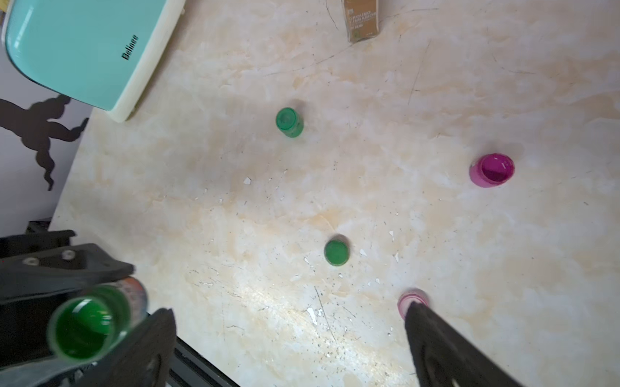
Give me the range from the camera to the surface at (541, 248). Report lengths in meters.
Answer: 0.290 meters, roughly.
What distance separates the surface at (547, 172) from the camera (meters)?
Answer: Around 0.295 meters.
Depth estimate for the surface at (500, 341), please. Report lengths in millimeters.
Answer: About 292 millimeters from the camera.
